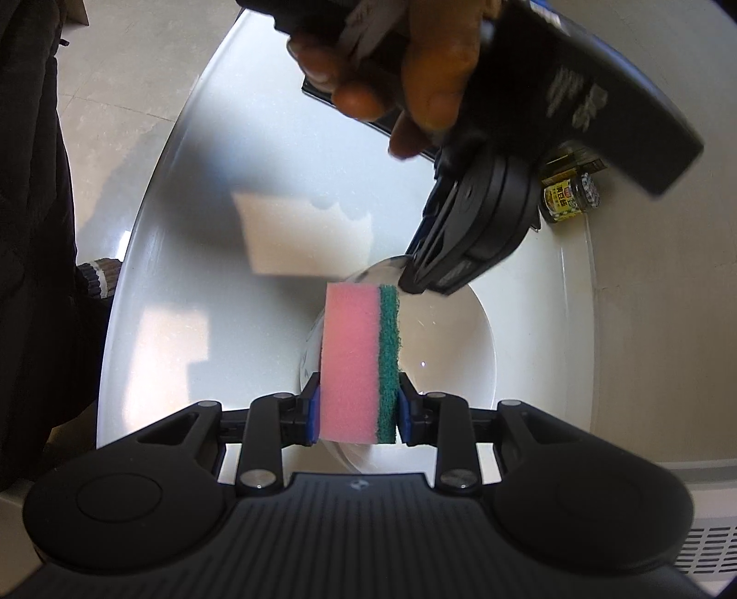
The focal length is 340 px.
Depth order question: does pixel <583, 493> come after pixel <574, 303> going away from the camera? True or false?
false
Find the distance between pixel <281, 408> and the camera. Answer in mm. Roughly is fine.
95 millimeters
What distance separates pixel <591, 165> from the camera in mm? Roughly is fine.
431 millimeters
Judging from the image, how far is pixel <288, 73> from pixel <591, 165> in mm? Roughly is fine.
470 millimeters
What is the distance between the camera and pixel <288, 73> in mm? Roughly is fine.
273 millimeters
